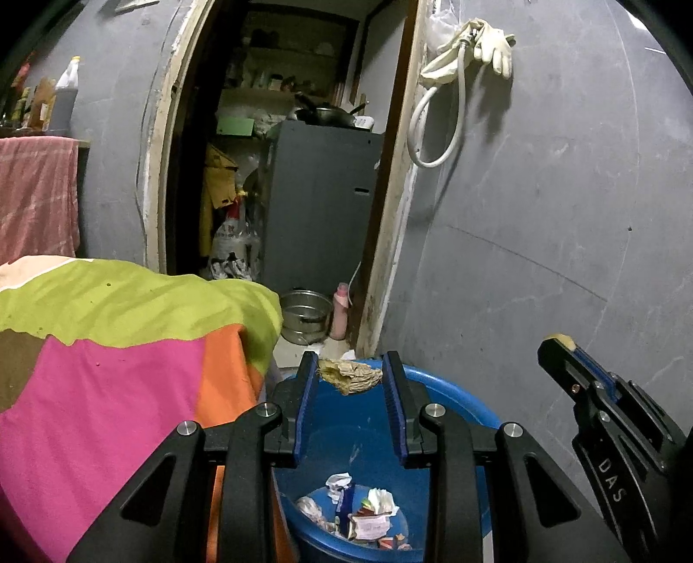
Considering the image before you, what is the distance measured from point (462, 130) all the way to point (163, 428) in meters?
0.882

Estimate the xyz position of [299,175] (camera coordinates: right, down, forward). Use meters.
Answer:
(-0.192, -0.456, 0.959)

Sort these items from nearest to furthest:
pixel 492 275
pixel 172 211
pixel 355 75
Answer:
pixel 492 275 < pixel 172 211 < pixel 355 75

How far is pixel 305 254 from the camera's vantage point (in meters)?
1.112

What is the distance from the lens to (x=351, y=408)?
0.349 metres

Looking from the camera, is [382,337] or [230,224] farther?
[230,224]

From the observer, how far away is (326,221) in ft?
3.572

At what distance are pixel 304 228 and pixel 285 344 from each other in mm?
472

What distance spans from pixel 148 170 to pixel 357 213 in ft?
2.781

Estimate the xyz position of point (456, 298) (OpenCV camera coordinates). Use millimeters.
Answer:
(305, 18, 709)

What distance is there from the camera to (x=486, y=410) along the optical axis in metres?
0.267

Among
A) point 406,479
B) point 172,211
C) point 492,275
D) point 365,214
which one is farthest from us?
point 365,214

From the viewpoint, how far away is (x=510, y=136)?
0.483 meters

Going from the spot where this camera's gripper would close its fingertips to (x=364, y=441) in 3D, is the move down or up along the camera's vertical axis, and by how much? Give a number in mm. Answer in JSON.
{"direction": "down", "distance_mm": 200}

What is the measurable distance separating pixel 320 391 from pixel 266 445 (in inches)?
10.20

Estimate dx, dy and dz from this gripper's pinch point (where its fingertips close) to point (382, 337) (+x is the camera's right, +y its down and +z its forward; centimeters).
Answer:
(12.6, 13.3, 83.8)

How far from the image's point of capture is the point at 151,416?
0.099 metres

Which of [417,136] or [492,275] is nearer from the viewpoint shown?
[492,275]

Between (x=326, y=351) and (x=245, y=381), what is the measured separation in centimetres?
89.9

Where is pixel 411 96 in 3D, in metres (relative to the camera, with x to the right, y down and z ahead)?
(0.194, -0.596, 0.634)

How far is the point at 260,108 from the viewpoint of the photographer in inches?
57.60

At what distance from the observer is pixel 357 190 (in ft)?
3.556

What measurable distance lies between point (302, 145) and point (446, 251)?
2.197 feet

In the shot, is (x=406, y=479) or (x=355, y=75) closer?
(x=406, y=479)

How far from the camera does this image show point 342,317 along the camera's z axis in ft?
3.473

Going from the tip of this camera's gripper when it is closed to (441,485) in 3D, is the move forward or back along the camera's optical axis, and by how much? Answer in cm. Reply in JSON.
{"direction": "back", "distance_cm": 8.2}

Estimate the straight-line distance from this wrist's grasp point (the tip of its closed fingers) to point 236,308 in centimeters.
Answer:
10.1
